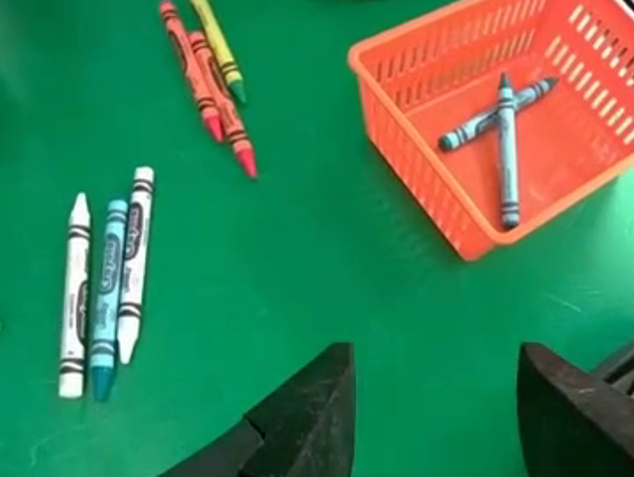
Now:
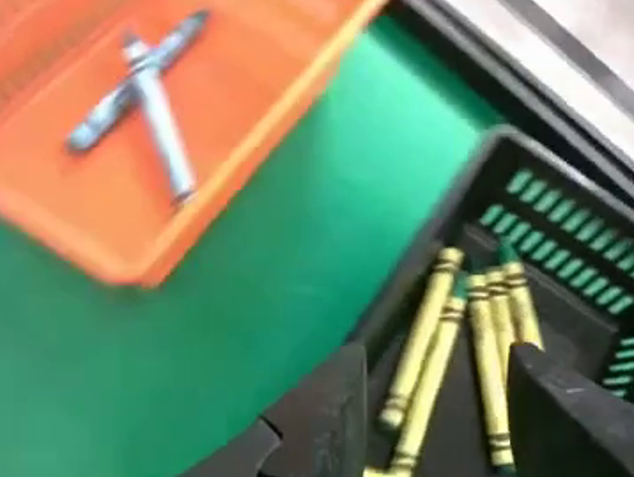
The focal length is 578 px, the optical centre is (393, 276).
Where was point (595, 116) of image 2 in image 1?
out of view
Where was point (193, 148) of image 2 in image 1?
[521, 173]
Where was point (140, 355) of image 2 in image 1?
[445, 305]
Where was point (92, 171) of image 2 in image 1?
[452, 164]
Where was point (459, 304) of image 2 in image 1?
out of view
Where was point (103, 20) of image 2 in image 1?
[487, 65]
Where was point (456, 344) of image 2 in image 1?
out of view
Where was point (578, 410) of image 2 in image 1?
on the gripper
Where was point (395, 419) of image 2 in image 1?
hidden
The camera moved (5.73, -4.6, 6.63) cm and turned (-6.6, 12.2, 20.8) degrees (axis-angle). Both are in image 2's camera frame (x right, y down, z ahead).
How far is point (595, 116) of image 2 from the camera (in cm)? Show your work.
Same point in image 1: out of view, so can't triangulate
Depth ≈ 147.4 cm
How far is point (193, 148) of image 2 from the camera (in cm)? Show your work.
Same point in image 1: (521, 173)
Lens distortion: small
Without the rotation = (521, 173) rotated by (6.6, -12.2, -20.8) degrees = (343, 89)
Parallax in x = 343 − 193 = 150 px
Pixels from centre = 343 − 393 = -50 px
Depth = (focal length × move right − pixels from centre × move ahead) ÷ parallax = (578 × 5.73 − (-50) × 6.63) ÷ 150 = (3311.94 − (-331.5)) ÷ 150 = 3643.44 ÷ 150 = 24.3 cm
